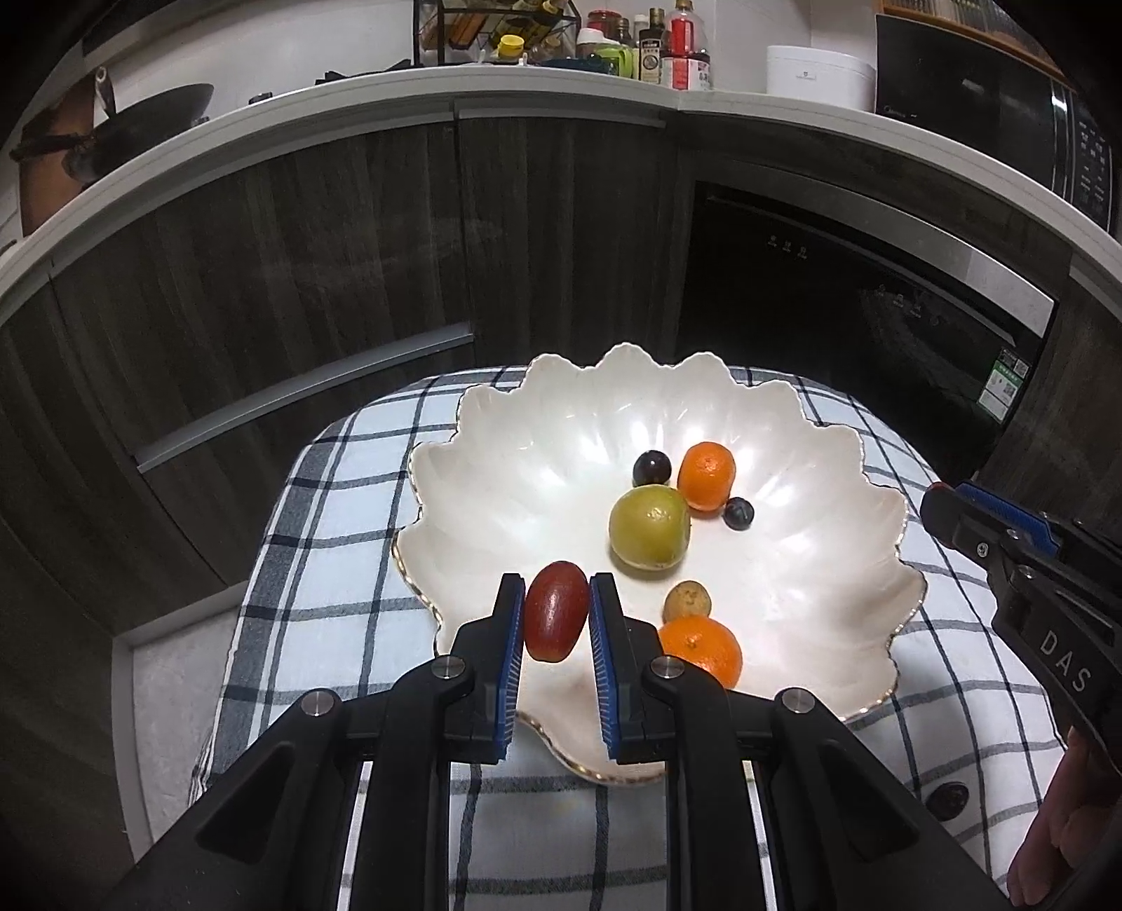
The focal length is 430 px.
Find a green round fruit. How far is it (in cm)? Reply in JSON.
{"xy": [649, 526], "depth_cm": 21.9}
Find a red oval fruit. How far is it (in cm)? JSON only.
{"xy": [555, 612], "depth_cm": 10.9}
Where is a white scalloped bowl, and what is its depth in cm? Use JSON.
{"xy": [812, 589], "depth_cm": 22.5}
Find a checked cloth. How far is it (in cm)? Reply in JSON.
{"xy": [329, 614], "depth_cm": 22.2}
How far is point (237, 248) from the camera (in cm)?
36.5
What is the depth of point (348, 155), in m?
0.370
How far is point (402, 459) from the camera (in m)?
0.320
